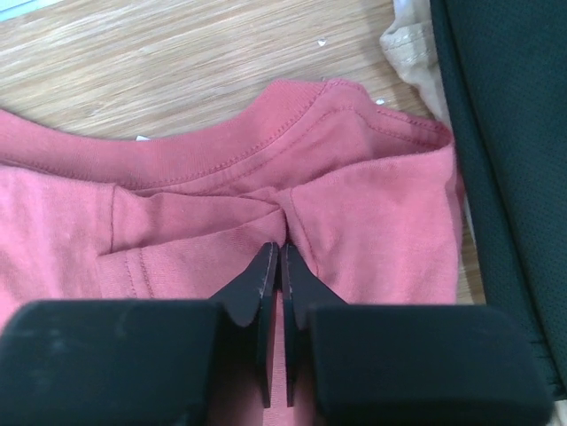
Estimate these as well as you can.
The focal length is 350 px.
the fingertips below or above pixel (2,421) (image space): above
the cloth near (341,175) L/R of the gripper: right
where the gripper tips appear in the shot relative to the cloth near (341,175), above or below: below
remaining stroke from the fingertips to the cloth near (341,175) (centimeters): 2.6
